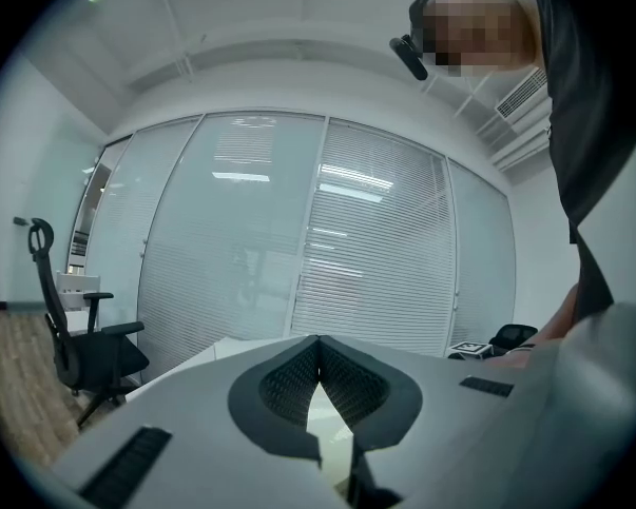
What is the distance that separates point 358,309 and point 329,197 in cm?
65.1

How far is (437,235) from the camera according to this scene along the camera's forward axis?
36.67 inches

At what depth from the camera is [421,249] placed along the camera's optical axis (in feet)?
2.962

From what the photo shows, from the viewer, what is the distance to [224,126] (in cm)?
92.6

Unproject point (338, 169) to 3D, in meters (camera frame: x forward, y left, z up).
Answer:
(0.942, -0.128, 0.544)

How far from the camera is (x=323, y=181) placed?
0.916 m

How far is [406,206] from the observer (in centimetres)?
94.3

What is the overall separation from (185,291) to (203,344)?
1.045ft

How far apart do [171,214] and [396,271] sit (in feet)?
4.726

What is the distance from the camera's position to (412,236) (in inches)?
35.86

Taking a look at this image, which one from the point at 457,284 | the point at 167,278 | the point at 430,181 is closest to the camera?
the point at 167,278

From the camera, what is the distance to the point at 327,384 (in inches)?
3.58

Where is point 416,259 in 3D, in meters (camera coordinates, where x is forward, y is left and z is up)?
(0.887, -0.600, -0.029)

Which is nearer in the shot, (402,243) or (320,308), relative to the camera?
(320,308)

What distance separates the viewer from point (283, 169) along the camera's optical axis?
2.952 ft

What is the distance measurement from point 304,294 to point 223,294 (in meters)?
0.439

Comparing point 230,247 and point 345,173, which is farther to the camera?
point 345,173

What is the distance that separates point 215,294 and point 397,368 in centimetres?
92.5

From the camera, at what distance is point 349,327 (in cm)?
79.3

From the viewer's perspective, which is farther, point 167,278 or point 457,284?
point 457,284

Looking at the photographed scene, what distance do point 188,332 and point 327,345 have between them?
3.422ft

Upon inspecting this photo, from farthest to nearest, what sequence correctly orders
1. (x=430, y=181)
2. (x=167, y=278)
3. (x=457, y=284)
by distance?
1. (x=430, y=181)
2. (x=457, y=284)
3. (x=167, y=278)

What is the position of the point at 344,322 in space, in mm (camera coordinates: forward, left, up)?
(795, -141, -363)
